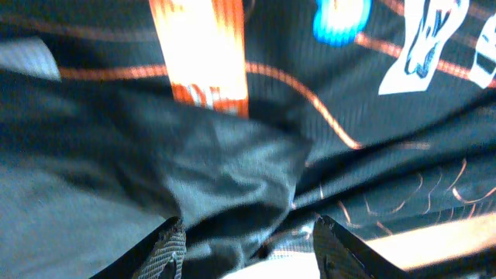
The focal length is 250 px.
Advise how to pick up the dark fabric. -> Pinch a raised fold gently and lift slowly so it doesn't snag.
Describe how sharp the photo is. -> Blurry and soft
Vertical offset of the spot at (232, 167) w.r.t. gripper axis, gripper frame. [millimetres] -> Just 21 mm up.
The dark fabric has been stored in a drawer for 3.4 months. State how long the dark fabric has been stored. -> 3.4 months
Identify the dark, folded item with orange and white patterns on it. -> It is a piece of patterned cloth, possibly a garment.
